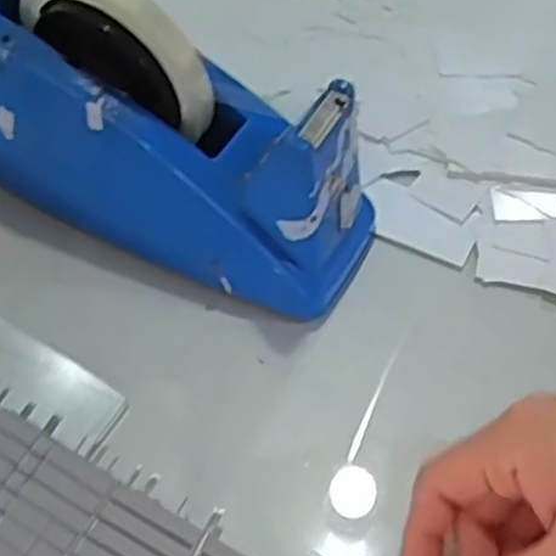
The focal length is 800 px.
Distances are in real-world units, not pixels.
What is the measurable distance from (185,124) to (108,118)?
0.033 meters

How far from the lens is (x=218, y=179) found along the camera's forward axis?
35.2 centimetres

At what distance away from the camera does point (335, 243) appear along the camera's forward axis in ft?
1.199

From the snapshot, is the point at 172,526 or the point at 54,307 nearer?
the point at 172,526

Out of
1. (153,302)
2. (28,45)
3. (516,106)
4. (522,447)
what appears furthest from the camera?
(516,106)

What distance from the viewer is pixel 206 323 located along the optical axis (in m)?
0.377

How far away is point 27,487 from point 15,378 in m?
0.057

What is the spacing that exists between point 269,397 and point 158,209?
99 mm

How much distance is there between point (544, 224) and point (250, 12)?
9.27 inches

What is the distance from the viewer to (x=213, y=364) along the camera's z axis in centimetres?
36.2

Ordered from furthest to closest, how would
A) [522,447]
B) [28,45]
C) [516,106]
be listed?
[516,106], [28,45], [522,447]

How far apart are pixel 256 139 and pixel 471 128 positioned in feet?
0.457

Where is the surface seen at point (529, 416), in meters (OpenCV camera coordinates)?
(0.088, 0.048, 0.276)

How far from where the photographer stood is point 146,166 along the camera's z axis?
1.163ft

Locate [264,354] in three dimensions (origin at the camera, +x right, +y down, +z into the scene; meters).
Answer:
(-0.006, 0.035, 0.370)

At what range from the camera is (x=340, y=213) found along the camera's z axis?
14.16 inches

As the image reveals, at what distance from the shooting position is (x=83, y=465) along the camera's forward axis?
0.325 m

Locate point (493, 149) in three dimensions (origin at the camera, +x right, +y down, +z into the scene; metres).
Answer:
(0.116, -0.069, 0.423)

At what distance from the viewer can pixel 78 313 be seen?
14.99 inches

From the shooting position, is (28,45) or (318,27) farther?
(318,27)

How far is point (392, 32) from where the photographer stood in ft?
1.579

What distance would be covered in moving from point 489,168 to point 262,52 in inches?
6.41

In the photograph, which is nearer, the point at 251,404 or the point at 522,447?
the point at 522,447
